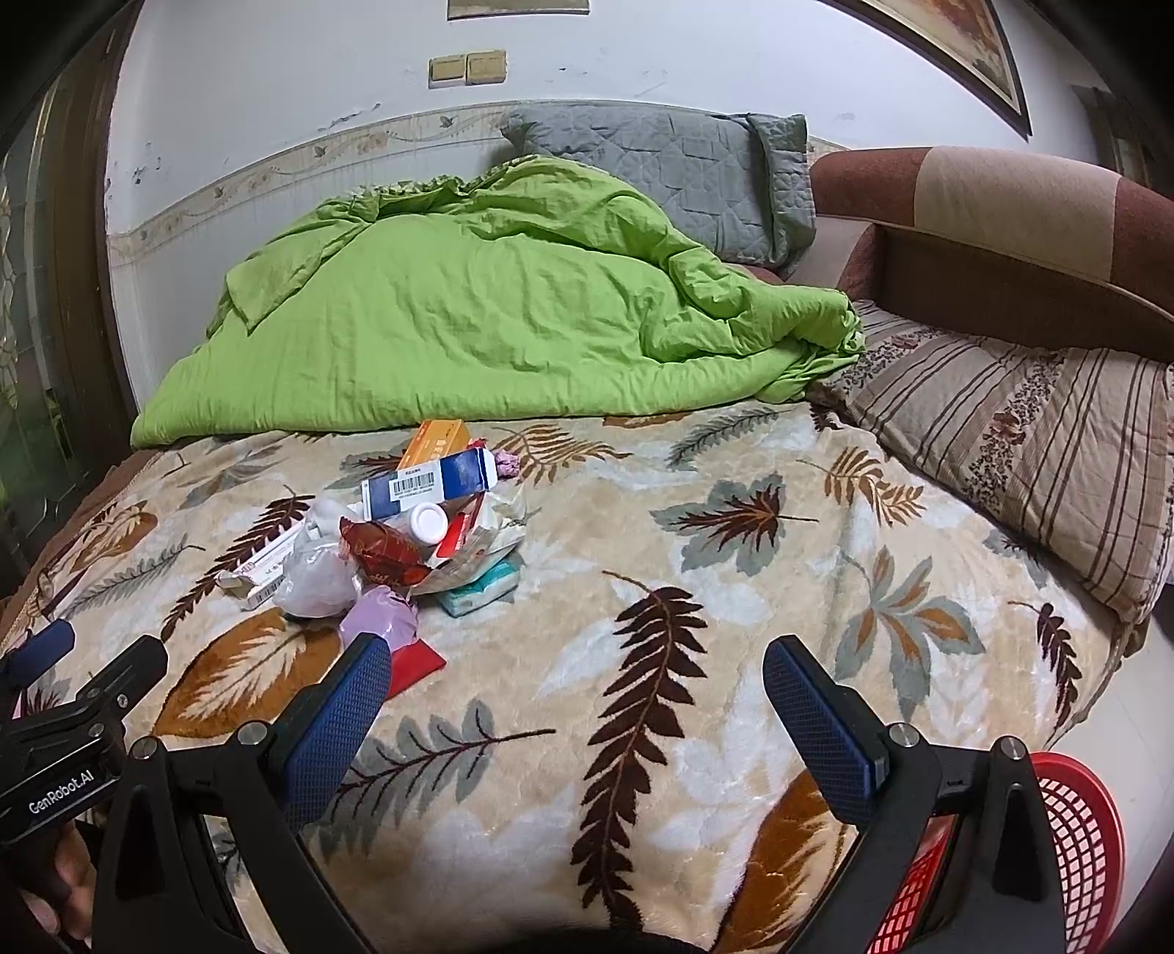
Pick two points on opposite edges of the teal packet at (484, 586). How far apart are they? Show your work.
True span: about 6.2 cm
Edges: (444, 611), (520, 566)
Span in pixels = sqrt((520 - 444)^2 + (611 - 566)^2) = 88 px
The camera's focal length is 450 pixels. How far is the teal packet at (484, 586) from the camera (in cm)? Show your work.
Distance from the camera = focal length * true span / span in pixels = 450 * 6.2 / 88 = 31.7 cm
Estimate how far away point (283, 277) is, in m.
0.556
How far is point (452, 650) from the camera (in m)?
0.264
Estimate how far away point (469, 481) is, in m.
0.321
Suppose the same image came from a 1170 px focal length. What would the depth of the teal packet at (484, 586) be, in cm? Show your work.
Distance from the camera = focal length * true span / span in pixels = 1170 * 6.2 / 88 = 82.4 cm
